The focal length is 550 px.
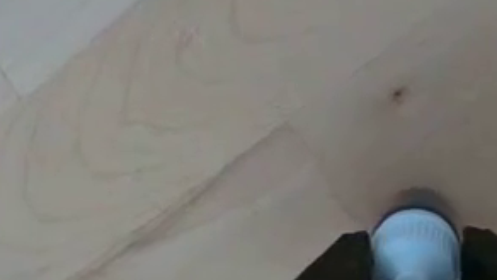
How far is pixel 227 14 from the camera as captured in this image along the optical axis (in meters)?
0.14

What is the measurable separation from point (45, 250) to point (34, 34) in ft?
0.19

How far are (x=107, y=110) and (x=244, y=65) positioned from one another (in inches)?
1.55

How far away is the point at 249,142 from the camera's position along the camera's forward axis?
14.1 cm

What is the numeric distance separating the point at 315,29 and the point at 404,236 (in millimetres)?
59

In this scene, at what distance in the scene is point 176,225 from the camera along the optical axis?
15.0cm

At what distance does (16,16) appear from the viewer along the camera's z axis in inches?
6.39

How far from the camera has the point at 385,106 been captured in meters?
0.13

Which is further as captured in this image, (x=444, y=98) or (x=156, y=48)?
(x=156, y=48)

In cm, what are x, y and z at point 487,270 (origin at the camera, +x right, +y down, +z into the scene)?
(3.7, 2.0, 8.0)

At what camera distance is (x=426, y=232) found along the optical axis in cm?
9.7

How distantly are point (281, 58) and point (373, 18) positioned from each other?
0.03 meters

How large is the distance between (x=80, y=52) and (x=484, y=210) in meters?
0.11

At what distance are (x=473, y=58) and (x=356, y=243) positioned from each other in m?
0.06

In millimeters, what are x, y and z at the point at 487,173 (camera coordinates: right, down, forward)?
(56, 8, 121)

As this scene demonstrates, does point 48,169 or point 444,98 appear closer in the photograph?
point 444,98

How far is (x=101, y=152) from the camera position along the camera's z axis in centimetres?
15.6

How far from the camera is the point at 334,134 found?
0.438ft

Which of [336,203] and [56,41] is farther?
[56,41]

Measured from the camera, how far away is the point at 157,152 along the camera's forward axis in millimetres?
150

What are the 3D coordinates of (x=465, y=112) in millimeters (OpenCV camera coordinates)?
(50, -7, 122)
